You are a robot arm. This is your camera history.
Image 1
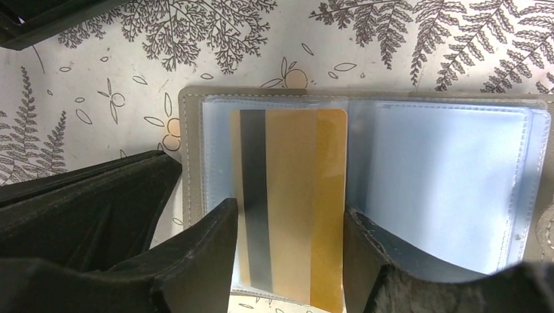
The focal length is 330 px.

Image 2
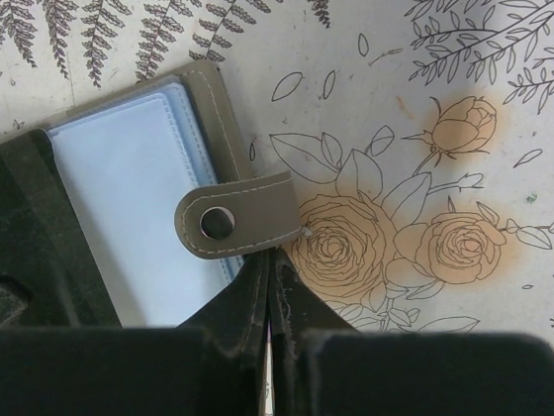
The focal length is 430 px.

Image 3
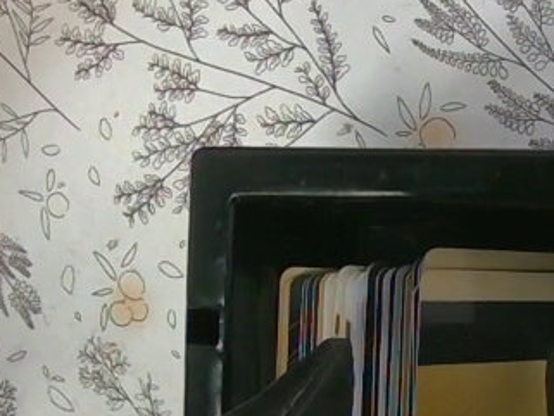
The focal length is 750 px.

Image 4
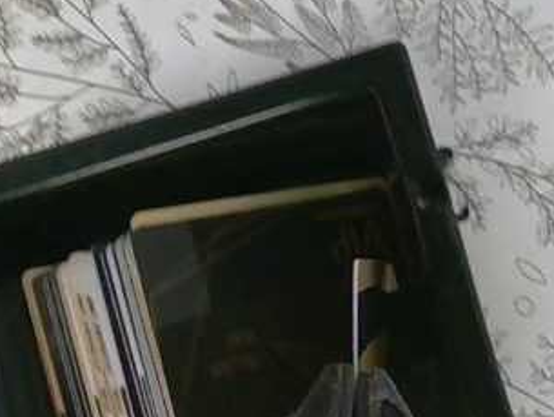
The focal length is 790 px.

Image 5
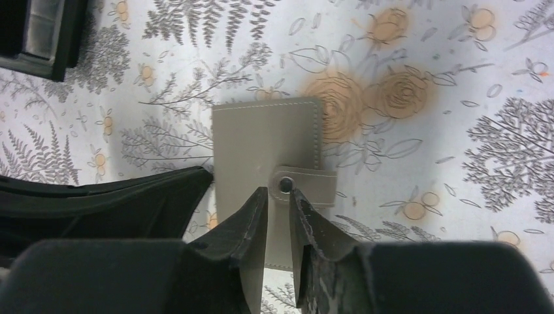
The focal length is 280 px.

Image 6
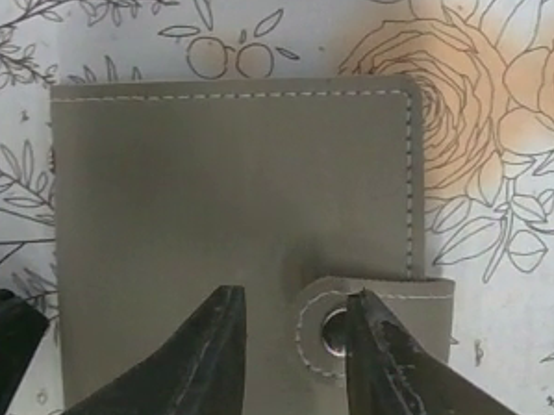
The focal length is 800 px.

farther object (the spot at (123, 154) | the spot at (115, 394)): The spot at (123, 154)
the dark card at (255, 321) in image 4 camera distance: 0.204 meters
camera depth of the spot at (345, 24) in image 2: 0.128 meters
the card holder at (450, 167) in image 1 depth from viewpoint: 0.125 meters
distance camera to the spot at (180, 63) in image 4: 0.269 meters
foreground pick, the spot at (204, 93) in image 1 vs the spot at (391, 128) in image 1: The spot at (391, 128) in image 1
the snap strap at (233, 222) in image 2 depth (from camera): 0.132 meters
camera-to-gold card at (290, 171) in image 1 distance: 0.133 meters
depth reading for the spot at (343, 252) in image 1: 0.131 meters
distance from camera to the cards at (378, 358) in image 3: 0.151 meters
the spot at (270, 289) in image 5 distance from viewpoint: 0.201 meters
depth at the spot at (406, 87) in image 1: 0.139 meters
